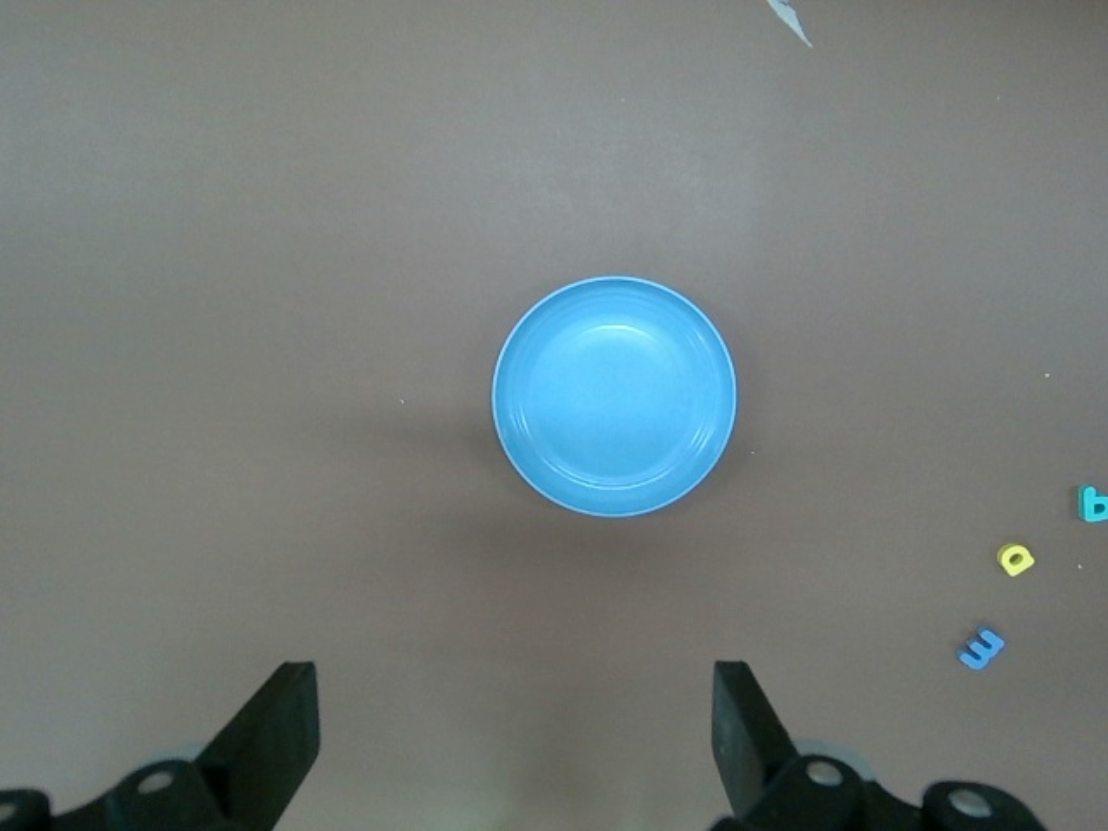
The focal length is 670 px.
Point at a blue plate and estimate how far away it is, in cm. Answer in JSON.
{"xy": [613, 381], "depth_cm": 55.8}
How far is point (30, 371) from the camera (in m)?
0.584
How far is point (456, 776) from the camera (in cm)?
64.4
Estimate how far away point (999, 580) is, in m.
0.586
